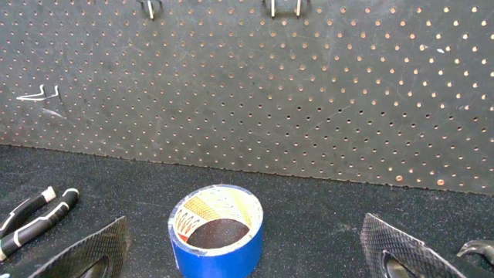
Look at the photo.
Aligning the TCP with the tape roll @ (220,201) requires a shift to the left.
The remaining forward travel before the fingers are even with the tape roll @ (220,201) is 0.127 meters.
